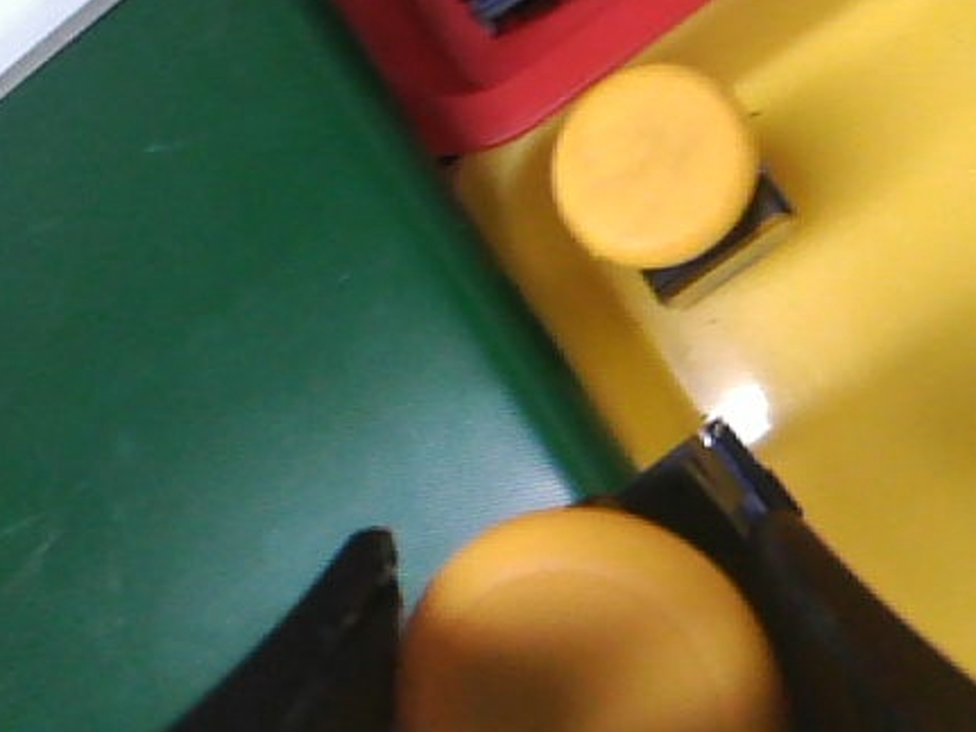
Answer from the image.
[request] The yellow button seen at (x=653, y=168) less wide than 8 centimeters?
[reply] Yes.
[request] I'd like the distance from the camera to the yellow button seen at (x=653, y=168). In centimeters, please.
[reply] 20.5
